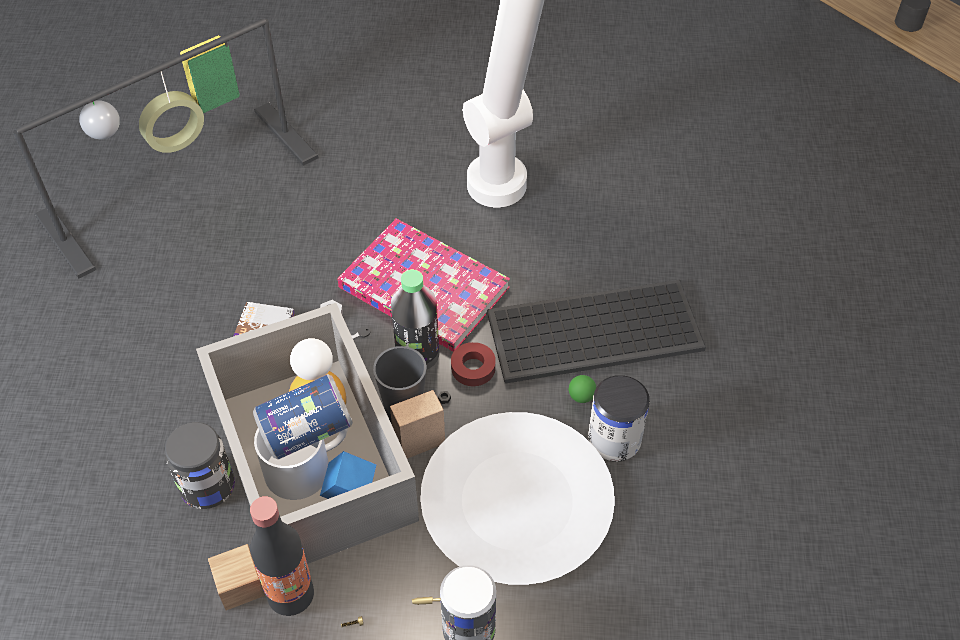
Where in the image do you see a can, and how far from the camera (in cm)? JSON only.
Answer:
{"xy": [468, 604], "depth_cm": 135.4}

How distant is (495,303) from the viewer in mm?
1773

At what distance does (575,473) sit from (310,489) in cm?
35.8

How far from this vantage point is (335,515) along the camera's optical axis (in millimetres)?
1450

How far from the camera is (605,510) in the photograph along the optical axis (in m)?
1.543

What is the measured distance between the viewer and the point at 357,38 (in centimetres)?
214.5

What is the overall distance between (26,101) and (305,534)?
105.1 cm

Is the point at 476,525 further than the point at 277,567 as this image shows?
Yes

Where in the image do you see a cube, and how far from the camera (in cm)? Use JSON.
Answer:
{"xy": [346, 475], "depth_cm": 152.1}

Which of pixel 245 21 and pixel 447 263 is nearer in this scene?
pixel 447 263

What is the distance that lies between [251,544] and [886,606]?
31.43 inches

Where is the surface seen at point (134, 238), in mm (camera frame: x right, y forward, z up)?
(-549, 1854, 130)

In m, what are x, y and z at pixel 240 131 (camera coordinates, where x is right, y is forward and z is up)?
(-0.410, 1.999, 0.323)

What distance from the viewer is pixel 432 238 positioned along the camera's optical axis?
182.4 cm

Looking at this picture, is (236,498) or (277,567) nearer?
(277,567)

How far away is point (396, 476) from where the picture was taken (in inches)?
57.40

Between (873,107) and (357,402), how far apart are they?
105.7cm

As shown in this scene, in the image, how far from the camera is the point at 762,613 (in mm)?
1475

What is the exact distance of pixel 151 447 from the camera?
1623mm
